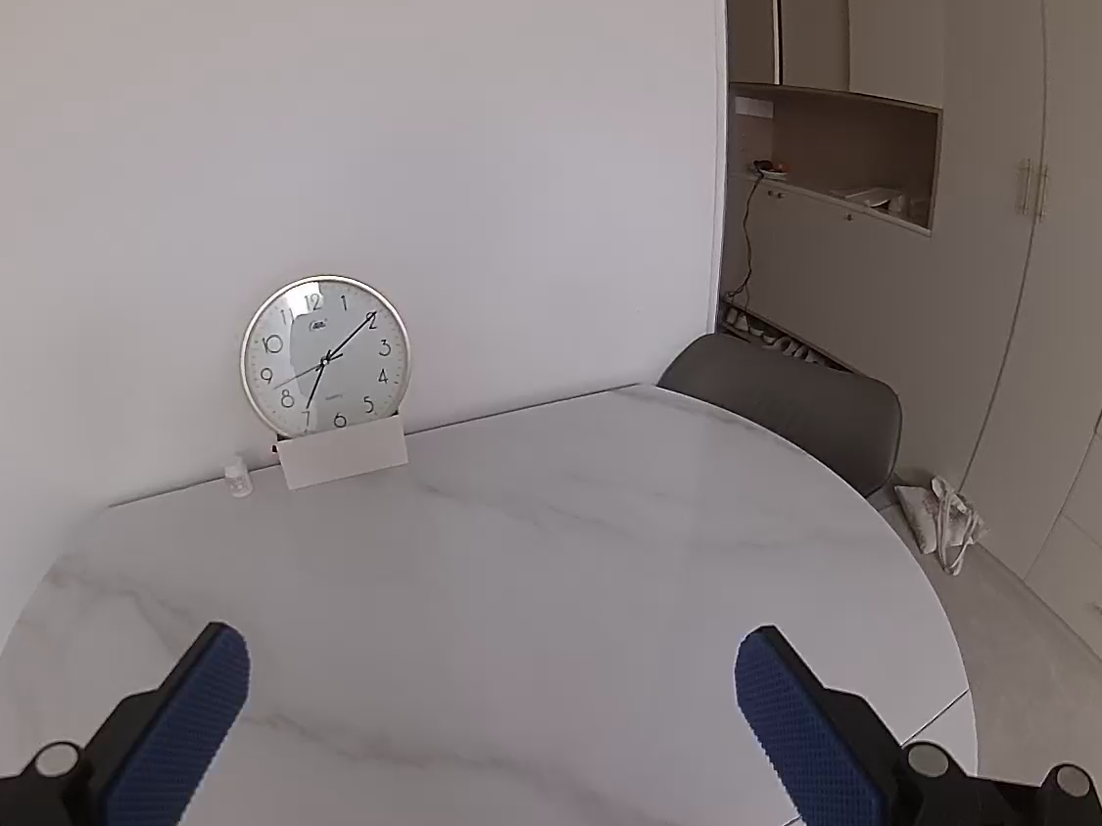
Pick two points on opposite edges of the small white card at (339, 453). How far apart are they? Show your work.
True span ~ 19.6 cm
Edge pixels: (281, 467), (405, 438)
Span in the image = sqrt((405 - 281)**2 + (467 - 438)**2) = 127 px
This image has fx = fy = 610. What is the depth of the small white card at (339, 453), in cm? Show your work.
Depth = focal length * true span / span in the image = 610 * 19.6 / 127 = 94.1 cm
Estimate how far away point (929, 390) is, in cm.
172.8
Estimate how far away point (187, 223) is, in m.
0.725
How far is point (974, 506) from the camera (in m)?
1.613
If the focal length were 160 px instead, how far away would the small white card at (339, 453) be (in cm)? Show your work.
Depth = focal length * true span / span in the image = 160 * 19.6 / 127 = 24.7 cm
